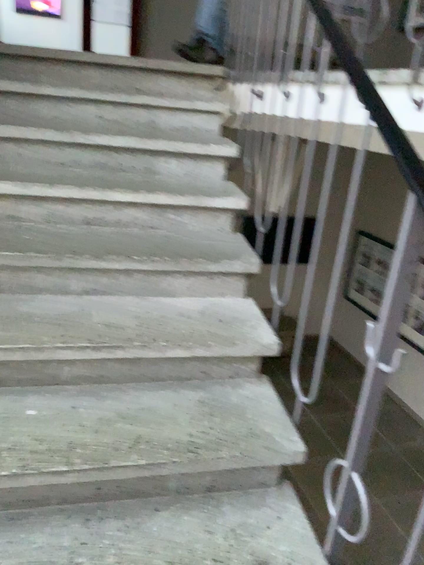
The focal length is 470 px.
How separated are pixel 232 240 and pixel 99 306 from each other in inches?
22.7

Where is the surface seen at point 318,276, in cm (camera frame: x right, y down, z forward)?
(31, 0, 135)

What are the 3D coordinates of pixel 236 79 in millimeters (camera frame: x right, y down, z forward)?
(120, -943, 2254)

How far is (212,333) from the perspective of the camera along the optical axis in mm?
1484

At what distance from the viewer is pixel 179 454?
1.20 metres

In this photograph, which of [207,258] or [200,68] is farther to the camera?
[200,68]

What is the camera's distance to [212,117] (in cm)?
234

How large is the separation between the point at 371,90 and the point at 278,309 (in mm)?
935

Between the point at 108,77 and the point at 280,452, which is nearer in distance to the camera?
the point at 280,452

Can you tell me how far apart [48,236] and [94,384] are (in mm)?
574

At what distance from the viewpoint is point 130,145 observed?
6.65 feet

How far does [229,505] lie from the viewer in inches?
50.0

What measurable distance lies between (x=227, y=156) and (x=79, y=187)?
71cm

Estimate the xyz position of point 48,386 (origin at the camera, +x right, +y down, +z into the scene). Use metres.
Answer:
(-0.48, 0.33, 1.40)

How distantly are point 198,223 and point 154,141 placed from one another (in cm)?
46

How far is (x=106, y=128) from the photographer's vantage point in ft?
7.30

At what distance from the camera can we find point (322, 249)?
4.28 feet

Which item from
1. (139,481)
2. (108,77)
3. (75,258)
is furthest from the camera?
(108,77)

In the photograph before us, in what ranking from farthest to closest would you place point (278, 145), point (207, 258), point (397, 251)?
point (278, 145) → point (207, 258) → point (397, 251)

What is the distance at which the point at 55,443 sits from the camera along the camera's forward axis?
1.18 m

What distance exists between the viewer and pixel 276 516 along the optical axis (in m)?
1.26

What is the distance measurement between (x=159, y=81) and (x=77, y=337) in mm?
1647

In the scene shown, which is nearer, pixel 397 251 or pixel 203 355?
pixel 397 251
